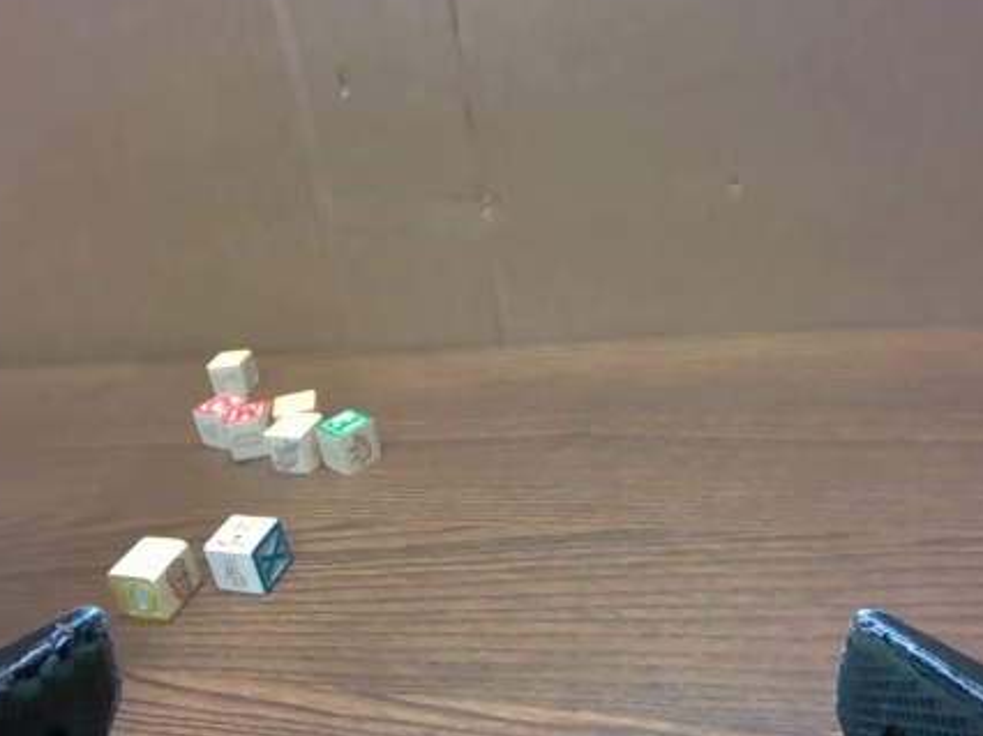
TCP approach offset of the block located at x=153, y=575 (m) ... 0.234
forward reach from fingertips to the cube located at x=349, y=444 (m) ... 0.356
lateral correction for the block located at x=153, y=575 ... left
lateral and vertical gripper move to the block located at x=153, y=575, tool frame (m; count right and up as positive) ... -0.167, -0.182
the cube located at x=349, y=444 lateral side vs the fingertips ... left
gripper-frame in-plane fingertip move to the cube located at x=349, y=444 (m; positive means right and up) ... -0.084, -0.173
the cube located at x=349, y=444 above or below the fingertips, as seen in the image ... above
